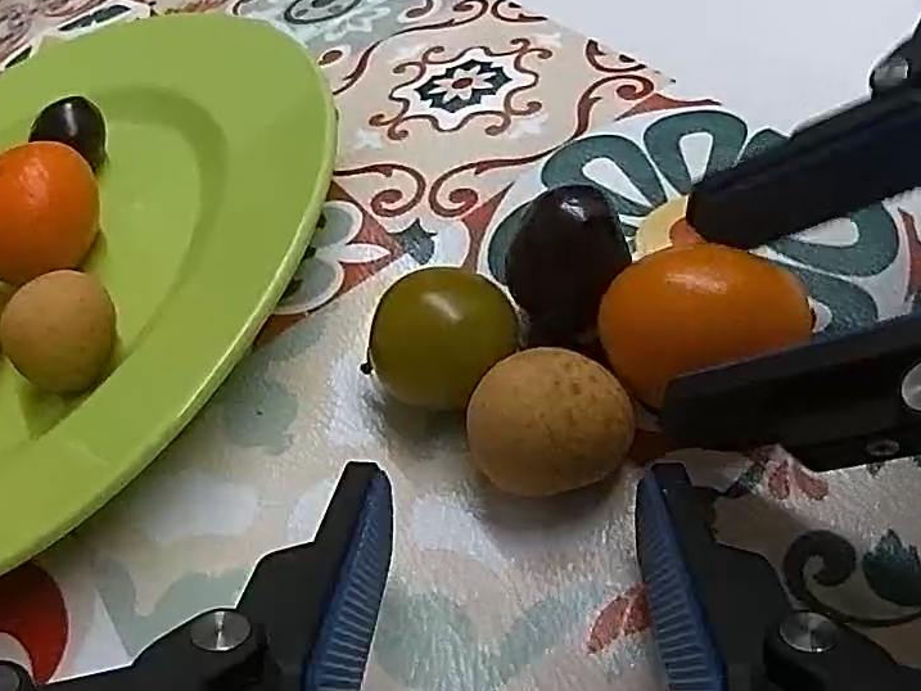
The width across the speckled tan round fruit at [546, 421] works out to 0.03 m.
